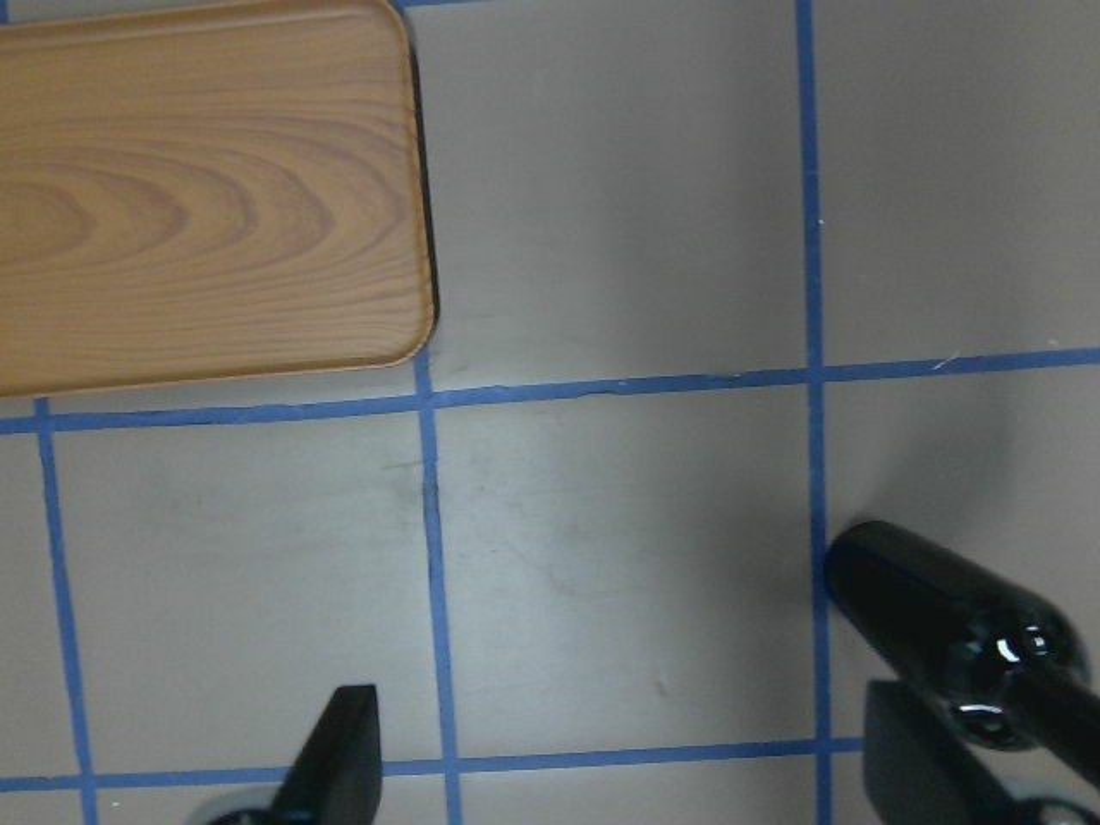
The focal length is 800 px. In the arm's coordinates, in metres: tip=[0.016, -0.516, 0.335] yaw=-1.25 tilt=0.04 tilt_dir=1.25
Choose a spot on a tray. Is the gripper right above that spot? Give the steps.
Tray: at (215, 215)
Going straight down, the gripper lands at: (591, 461)
Offset right in the picture: about -0.228 m
Offset up in the picture: about 0.154 m
Picture right, in the arm's axes = (cos(yaw), sin(yaw)) = (cos(-1.25), sin(-1.25)) = (0.315, -0.949)
Picture up, in the arm's axes = (-sin(yaw), cos(yaw)) = (0.949, 0.315)
Move = offset right * picture right + offset up * picture up = -0.228 * (0.315, -0.949) + 0.154 * (0.949, 0.315) = (0.074, 0.265) m
New position = tip + move = (0.016, -0.516) + (0.074, 0.265) = (0.090, -0.251) m
Distance to move = sqrt(0.074^2 + 0.265^2) = 0.275 m
Lined up (within 0.02 m)? 0.275 >= 0.02, so no
